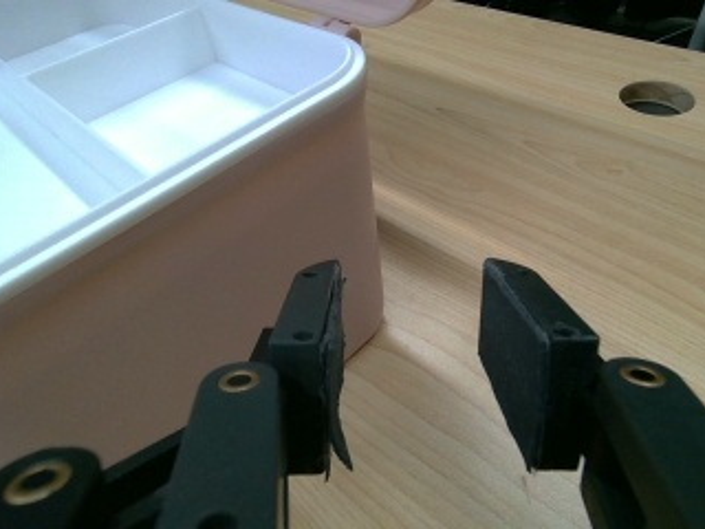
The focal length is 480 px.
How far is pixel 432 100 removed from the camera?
0.373m

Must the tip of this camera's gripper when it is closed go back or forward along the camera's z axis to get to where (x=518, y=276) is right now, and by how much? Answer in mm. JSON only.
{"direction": "back", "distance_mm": 22}

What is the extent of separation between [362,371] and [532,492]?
3.36 inches

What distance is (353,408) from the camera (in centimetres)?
20.9

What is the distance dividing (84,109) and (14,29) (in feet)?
0.315

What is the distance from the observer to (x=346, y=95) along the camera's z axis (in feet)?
0.455

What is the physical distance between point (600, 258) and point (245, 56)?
0.650 feet

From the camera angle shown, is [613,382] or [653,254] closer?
[613,382]

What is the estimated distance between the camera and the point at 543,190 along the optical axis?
0.286 m

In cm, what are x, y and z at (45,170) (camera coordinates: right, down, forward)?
(-11.1, -3.4, 17.8)

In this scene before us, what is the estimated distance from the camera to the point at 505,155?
12.38 inches

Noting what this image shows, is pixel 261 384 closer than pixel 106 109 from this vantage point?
Yes

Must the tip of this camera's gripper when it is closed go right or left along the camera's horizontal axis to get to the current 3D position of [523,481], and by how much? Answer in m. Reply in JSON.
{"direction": "right", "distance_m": 0.051}

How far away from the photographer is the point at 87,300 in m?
0.113

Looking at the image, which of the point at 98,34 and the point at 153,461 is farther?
the point at 98,34

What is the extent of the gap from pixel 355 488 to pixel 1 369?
0.129 metres

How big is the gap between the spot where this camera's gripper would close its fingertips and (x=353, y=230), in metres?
0.073

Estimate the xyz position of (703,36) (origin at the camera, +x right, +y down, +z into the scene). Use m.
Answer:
(1.012, -0.657, 1.323)

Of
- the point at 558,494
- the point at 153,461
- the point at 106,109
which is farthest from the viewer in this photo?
the point at 106,109

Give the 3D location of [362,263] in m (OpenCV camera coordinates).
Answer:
(0.004, 0.000, 0.196)

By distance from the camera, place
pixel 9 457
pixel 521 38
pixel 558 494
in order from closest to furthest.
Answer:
1. pixel 9 457
2. pixel 558 494
3. pixel 521 38

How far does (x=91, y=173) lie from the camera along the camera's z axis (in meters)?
0.165

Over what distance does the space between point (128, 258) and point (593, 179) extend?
0.884ft

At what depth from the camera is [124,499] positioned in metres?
0.062

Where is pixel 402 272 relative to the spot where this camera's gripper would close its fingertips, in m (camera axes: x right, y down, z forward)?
(0.013, -0.002, 0.147)

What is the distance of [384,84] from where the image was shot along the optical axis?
0.400 m

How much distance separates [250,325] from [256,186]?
5.1cm
